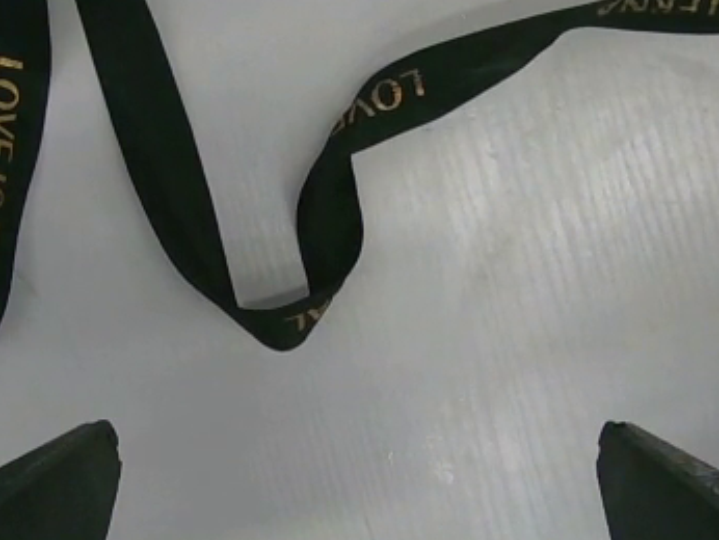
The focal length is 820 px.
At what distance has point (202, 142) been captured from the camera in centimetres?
27.5

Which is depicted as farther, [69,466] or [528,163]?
[528,163]

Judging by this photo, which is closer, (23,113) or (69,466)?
(69,466)

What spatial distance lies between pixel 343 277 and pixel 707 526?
7.03 inches

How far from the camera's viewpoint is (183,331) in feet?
0.914

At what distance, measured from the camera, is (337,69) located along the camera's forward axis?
0.900 feet

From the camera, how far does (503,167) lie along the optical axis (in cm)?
27.7

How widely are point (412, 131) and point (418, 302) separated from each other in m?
0.057

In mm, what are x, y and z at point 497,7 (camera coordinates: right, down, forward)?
(45, -85, 274)

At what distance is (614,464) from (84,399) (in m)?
0.199

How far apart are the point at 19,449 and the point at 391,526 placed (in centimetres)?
13.4

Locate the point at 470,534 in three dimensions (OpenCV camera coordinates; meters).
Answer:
(0.040, 0.096, 0.286)

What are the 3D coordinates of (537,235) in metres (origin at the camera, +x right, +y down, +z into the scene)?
(0.060, -0.011, 0.279)

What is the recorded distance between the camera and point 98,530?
0.136m

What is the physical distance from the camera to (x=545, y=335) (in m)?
0.282

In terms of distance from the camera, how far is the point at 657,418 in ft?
0.935

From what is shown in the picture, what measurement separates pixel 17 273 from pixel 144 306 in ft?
0.144

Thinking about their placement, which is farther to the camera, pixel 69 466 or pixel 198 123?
pixel 198 123

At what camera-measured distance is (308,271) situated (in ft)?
0.906

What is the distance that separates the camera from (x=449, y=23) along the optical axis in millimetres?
274
